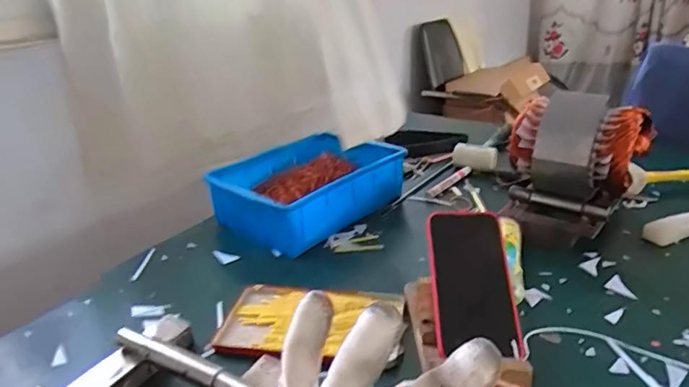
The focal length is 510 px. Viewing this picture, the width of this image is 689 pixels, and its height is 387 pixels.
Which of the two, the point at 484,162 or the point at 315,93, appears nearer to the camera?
the point at 484,162

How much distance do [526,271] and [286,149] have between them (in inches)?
17.16

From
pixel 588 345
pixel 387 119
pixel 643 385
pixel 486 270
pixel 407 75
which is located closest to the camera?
pixel 643 385

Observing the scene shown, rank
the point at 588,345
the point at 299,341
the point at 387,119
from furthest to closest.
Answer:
1. the point at 387,119
2. the point at 588,345
3. the point at 299,341

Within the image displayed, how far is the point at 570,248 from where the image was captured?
2.240 ft

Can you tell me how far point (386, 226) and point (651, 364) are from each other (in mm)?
407

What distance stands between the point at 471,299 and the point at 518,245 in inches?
3.82

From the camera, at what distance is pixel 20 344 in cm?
56.4

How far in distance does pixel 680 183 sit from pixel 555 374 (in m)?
0.53

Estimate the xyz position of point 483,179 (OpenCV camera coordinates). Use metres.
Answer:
(0.254, -0.026, 0.933)

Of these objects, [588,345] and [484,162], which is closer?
[588,345]

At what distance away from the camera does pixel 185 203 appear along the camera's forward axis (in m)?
1.04

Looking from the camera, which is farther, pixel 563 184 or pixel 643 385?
pixel 563 184

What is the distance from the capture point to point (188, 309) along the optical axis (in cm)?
71.7

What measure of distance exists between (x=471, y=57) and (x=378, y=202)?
1489 mm

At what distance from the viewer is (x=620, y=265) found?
658 millimetres

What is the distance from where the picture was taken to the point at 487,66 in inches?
86.57

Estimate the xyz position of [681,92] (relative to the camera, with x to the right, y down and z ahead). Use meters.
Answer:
(0.681, -0.205, 1.033)

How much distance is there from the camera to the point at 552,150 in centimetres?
70.0

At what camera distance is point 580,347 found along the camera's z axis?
529mm

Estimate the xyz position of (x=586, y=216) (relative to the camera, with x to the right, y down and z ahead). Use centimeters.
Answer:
(33.5, 3.3, 71.0)

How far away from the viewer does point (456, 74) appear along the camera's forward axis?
2.09 m

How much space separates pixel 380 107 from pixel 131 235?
0.63 m
